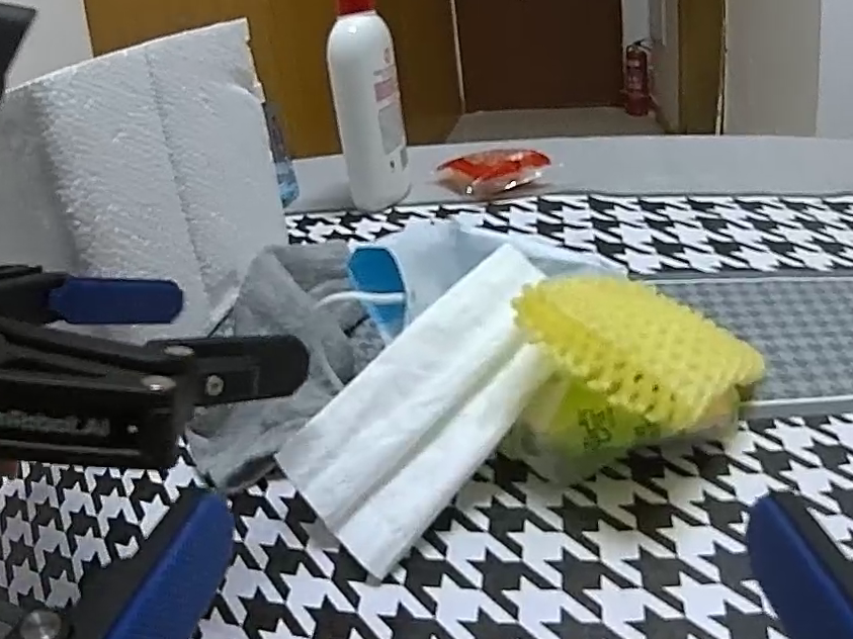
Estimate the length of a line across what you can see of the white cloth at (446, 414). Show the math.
Real size ≈ 5.0 cm
Edge pixels: (384, 352), (488, 456)
Size in pixels = √((488 − 384)² + (456 − 352)²) = 147 px
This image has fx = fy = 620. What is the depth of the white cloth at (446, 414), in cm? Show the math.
Distance = focal length × real size / size in pixels = 620 × 5.0 / 147 = 21.1 cm
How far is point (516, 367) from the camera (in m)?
0.21
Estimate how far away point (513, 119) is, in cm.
363.2
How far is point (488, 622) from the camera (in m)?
0.17
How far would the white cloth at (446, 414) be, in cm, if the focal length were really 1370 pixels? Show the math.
Distance = focal length × real size / size in pixels = 1370 × 5.0 / 147 = 46.6 cm
